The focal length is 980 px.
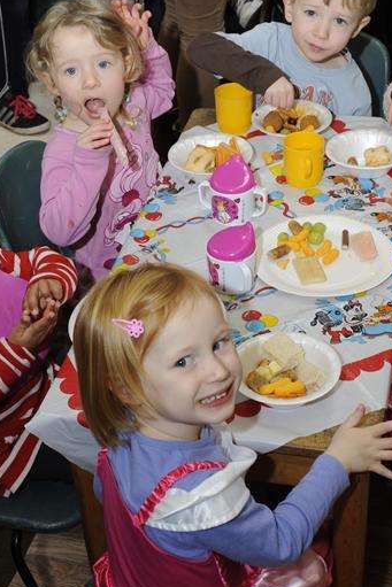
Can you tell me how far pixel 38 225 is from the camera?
2141mm

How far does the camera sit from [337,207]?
191 cm

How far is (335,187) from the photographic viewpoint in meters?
1.97

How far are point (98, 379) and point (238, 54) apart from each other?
124cm

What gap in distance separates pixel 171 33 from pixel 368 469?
7.39 ft

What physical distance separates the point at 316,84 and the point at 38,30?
0.69 m

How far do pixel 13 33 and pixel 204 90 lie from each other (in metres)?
0.88

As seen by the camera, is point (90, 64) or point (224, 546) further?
point (90, 64)

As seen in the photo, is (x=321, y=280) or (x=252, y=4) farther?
(x=252, y=4)

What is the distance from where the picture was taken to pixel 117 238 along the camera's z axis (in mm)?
1918

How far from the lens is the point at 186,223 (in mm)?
1860

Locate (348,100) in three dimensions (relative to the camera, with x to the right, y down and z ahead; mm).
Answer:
(370, -467, 2345)

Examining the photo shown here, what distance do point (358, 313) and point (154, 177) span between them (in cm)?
76

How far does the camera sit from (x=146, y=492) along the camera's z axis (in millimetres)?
1285

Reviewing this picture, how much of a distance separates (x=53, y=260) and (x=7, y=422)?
1.05 ft

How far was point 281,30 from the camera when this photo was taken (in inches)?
93.4

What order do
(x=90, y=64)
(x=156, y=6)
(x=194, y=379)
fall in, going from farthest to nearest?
(x=156, y=6) > (x=90, y=64) > (x=194, y=379)

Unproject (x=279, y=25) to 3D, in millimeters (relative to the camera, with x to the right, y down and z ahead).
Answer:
(206, -657, 2379)

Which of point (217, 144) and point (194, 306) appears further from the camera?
point (217, 144)

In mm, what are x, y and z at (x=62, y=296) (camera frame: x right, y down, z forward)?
(-248, 6, 1820)

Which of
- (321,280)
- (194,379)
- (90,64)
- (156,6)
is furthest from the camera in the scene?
(156,6)

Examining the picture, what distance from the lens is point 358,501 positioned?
4.86 ft

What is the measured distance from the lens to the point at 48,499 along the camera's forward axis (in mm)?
1741
